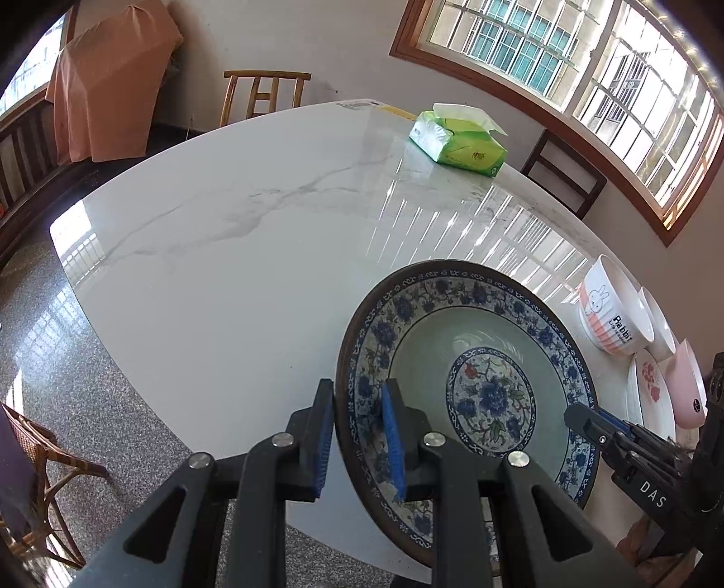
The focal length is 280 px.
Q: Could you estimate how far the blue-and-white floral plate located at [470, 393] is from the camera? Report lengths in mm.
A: 149 mm
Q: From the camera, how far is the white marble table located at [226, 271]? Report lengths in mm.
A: 163 mm
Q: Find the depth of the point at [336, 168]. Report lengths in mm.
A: 269 mm
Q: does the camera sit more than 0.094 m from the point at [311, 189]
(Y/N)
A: Y
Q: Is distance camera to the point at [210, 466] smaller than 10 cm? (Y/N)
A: Y
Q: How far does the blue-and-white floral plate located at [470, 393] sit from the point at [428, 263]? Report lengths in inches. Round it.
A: 3 in
